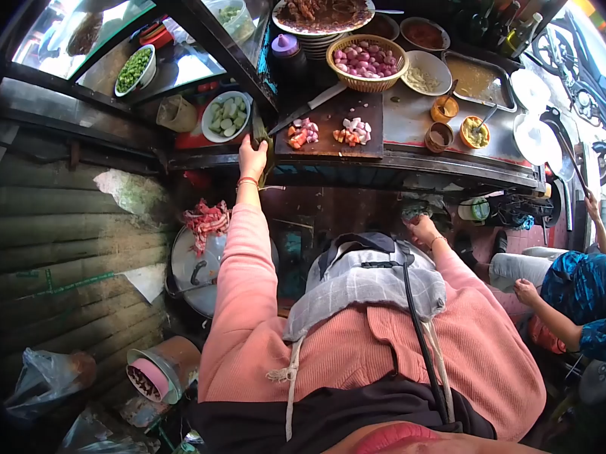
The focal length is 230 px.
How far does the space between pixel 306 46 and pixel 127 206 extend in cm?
69.3

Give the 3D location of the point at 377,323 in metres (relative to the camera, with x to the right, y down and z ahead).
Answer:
(0.072, 0.094, 0.203)

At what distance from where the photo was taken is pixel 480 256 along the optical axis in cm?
118.5

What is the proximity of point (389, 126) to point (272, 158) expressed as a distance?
0.32m

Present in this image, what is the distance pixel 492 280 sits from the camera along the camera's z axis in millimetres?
825

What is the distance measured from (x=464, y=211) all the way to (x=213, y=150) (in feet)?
4.34

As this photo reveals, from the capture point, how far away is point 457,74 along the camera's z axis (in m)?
0.45

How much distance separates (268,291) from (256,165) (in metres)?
0.27

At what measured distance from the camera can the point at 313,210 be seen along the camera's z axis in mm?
1397

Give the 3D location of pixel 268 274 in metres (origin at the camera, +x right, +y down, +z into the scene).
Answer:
(-0.058, 0.080, 0.381)

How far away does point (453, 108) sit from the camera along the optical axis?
45.0 cm

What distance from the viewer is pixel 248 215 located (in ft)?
1.40

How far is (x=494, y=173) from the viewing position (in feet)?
1.44

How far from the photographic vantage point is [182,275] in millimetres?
723

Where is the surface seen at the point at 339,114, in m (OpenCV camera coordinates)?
(0.088, -0.273, 0.513)

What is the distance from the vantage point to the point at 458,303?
205 mm

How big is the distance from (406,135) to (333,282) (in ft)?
1.43

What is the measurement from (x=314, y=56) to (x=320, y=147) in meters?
0.26
